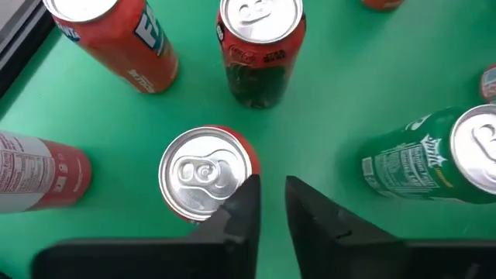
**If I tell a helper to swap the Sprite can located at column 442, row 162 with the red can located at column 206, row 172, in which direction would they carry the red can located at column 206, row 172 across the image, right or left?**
Right.

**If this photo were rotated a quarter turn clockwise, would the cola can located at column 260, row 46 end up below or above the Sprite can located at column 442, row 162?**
Above.

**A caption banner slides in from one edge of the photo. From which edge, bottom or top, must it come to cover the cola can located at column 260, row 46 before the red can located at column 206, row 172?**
Top.

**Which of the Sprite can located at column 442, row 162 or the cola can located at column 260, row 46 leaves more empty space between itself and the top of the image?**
The Sprite can.

